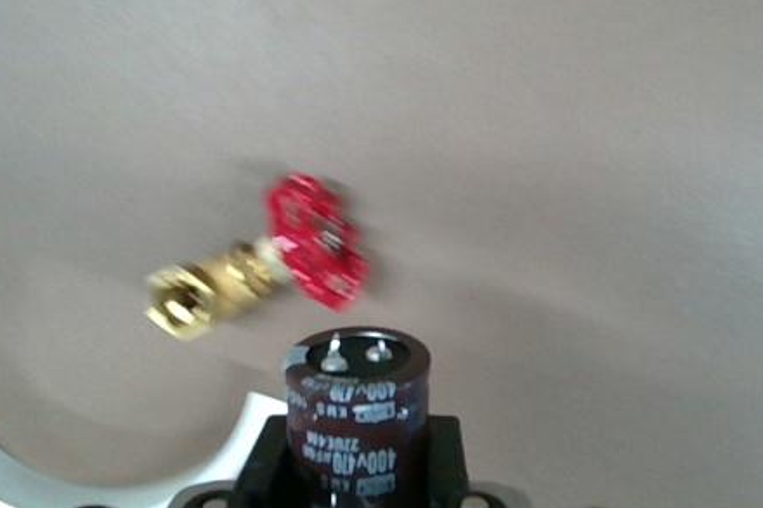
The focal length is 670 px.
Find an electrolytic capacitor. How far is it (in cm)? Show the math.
Pixel: (356, 446)
Edge pixels: (292, 455), (425, 455)
Size in the image = 425 - 292 = 133 px
True size: about 2.7 cm
Distance from the camera = focal length * true size / size in the image = 670 * 2.7 / 133 = 13.6 cm
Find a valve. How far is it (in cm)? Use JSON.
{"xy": [266, 274], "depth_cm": 24.7}
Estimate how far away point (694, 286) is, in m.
0.268
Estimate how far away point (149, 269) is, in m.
0.277
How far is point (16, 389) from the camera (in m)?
0.288
